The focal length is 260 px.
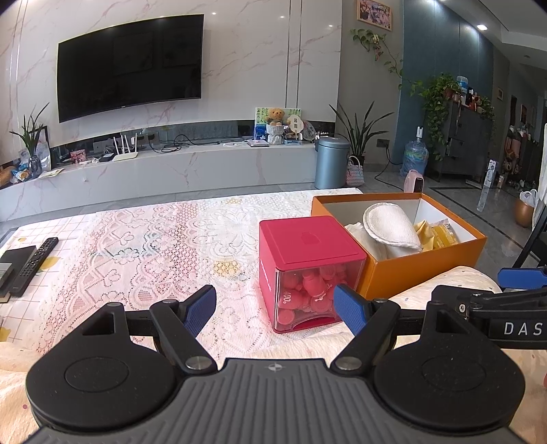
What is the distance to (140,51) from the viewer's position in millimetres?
1270

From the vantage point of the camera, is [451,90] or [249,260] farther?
[451,90]

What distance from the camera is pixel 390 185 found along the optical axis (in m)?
2.070

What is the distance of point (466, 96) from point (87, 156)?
392.9 cm

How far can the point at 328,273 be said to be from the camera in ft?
0.950

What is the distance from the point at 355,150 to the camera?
80.29 inches

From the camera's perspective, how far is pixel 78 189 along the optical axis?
146.4cm

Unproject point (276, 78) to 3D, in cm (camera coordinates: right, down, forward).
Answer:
(0.9, -118.2, 174.9)

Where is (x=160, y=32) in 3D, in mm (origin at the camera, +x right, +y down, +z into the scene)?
(-800, -1373, 1242)

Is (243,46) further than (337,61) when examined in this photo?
No

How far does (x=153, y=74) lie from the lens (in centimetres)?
139.4

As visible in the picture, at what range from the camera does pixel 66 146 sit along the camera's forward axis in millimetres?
1493

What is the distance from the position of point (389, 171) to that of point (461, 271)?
2415 mm

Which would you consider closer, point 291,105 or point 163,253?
point 163,253

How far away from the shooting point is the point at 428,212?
19.78 inches

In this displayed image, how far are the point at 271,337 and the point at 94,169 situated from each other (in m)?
1.812

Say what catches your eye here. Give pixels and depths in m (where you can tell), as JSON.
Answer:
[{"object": "orange box", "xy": [403, 269], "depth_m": 0.298}, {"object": "lace-covered desk", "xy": [146, 236]}, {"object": "white cloth", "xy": [390, 225], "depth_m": 0.358}]

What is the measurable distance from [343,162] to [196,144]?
1.111 meters
